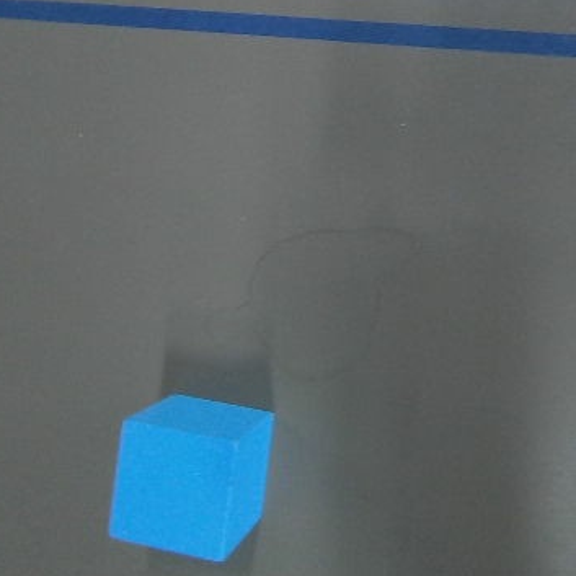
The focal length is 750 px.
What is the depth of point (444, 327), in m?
0.343
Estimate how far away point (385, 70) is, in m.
0.350
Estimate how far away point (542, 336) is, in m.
0.337
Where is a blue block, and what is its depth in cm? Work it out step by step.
Pixel: (194, 454)
Edge pixels: (176, 552), (204, 400)
Apparent size = √((204 - 176)² + (552 - 400)²) = 155 px
Actual size ≈ 6.5 cm
Depth = focal length · actual size / apparent size = 750 · 6.5 / 155 = 31.5 cm
